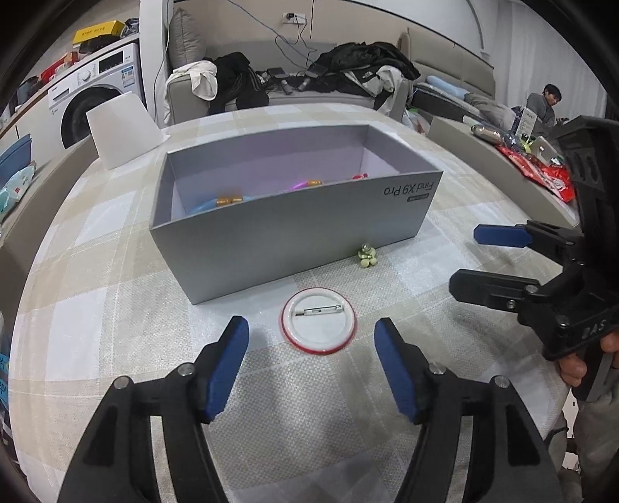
Operator: Along a one-metre shelf, which could you line up fewer of, end to end: the box at (222,250) or the round badge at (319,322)?
a: the box
b: the round badge
Robot: a: the box
Operator: Is a small cleared corner of the counter enough for the round badge if it's enough for the box at (222,250)?
a: yes
b: no
Robot: a: yes
